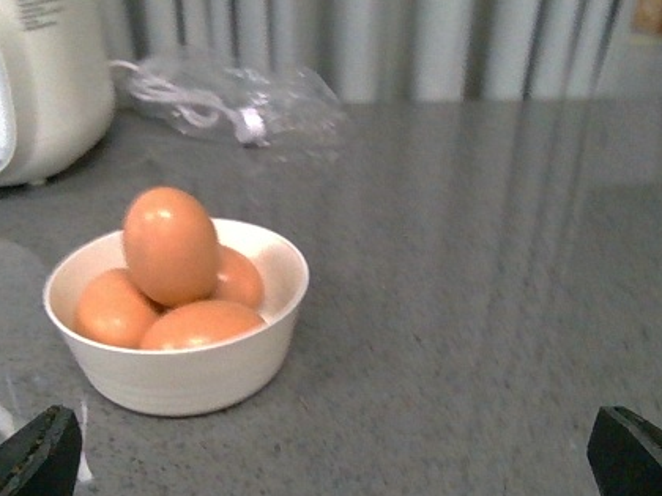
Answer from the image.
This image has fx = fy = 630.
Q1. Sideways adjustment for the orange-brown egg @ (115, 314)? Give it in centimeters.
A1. Left: 8cm.

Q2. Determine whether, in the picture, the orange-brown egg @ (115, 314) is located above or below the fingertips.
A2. Above.

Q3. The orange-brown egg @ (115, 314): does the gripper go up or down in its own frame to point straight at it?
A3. Down.

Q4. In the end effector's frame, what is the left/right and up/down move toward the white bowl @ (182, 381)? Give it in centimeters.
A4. Left: 4cm, down: 9cm.

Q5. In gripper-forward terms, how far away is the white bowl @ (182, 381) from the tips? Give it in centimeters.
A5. 12cm.

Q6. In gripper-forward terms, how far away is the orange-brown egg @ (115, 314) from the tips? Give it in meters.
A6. 0.15m.

